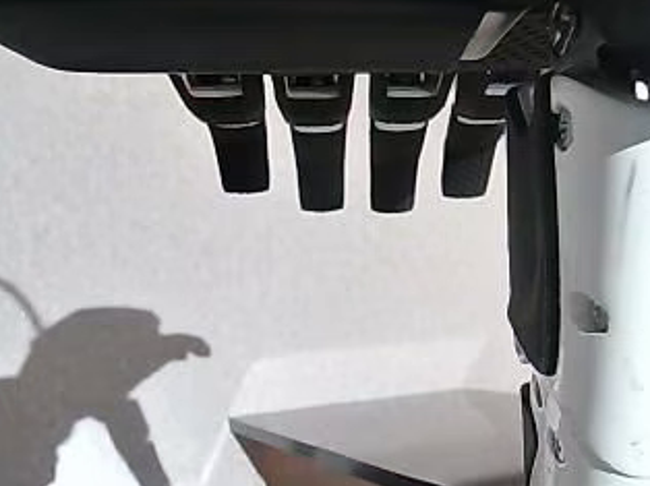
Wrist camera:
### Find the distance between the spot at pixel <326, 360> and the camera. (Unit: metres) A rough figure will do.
0.65 m

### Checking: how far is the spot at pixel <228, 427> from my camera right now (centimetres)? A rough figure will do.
60 cm

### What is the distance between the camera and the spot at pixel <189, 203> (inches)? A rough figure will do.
26 in

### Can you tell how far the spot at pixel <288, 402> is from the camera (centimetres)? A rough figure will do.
63 cm

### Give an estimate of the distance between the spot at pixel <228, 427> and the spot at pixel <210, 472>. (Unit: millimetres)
41 mm

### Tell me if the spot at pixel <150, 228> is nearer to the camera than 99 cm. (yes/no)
Yes

